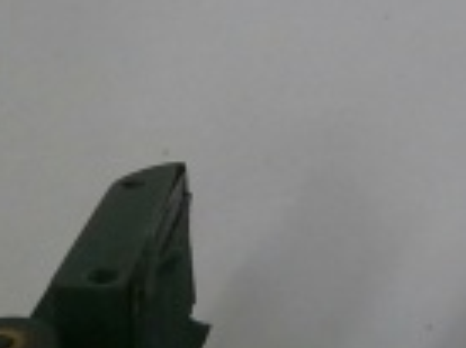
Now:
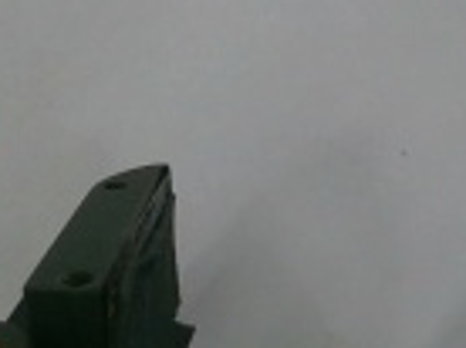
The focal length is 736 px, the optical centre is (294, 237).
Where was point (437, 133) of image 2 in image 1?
[461, 304]
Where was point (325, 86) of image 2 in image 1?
[348, 269]
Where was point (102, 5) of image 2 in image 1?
hidden
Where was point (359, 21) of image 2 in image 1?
[376, 196]
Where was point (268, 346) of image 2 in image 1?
out of view
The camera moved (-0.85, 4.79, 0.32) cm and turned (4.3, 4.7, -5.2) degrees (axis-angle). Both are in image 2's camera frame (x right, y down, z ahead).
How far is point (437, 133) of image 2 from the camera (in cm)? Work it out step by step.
Match in image 1: (461, 304)
Lens distortion: small
Without the rotation = (461, 304) rotated by (-4.3, -4.7, 5.2) degrees = (391, 371)
Disparity in y = 371 - 133 = 238 px
Pixels from centre = 371 - 237 = 134 px
Depth = (focal length * move down - pixels from centre * move ahead) / disparity = (736 * 4.79 - 134 * 0.32) / 238 = (3525.44 - 42.88) / 238 = 3482.56 / 238 = 14.6 cm
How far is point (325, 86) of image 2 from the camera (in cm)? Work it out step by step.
Match in image 1: (348, 269)
Lens distortion: small
Without the rotation = (348, 269) rotated by (-4.3, -4.7, 5.2) degrees = (282, 326)
Disparity in y = 326 - 86 = 240 px
Pixels from centre = 326 - 237 = 89 px
Depth = (focal length * move down - pixels from centre * move ahead) / disparity = (736 * 4.79 - 89 * 0.32) / 240 = (3525.44 - 28.48) / 240 = 3496.96 / 240 = 14.6 cm
